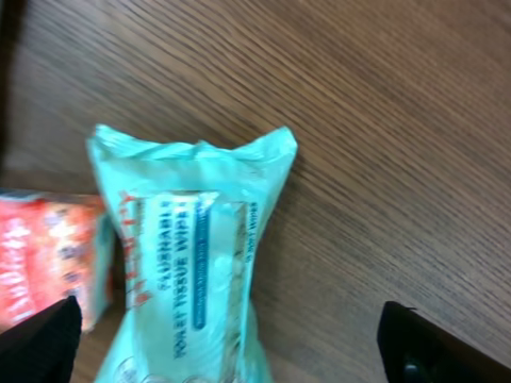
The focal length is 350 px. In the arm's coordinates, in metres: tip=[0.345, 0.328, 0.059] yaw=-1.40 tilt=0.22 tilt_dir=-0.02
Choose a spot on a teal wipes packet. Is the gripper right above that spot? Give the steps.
Teal wipes packet: at (191, 193)
Going straight down, the gripper lands at: (225, 267)
Offset right in the picture ≈ -0.013 m
Offset up in the picture ≈ 0.028 m
Picture right, in the arm's axes = (cos(yaw), sin(yaw)) = (cos(-1.40), sin(-1.40)) = (0.170, -0.985)
Picture up, in the arm's axes = (-sin(yaw), cos(yaw)) = (0.985, 0.170)
Move = offset right × picture right + offset up × picture up = -0.013 × (0.170, -0.985) + 0.028 × (0.985, 0.170) = (0.025, 0.018) m
New position = tip + move = (0.345, 0.328) + (0.025, 0.018) = (0.370, 0.346) m
Distance to move = √(0.025² + 0.018²) = 0.031 m
Lined up (within 0.02 m)? 0.031 ≥ 0.02, so no
